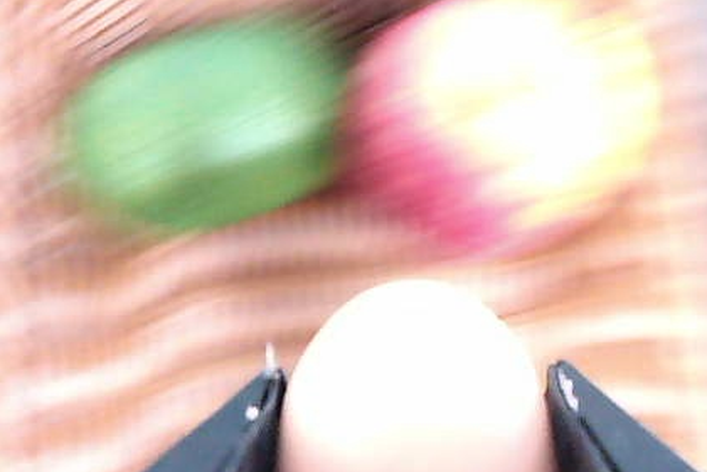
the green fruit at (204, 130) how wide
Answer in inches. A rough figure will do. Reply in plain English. The green fruit at (204, 130) is roughly 3 in across.
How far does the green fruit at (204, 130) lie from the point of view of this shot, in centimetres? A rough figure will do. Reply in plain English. The distance between the lens and the green fruit at (204, 130) is 20 cm.
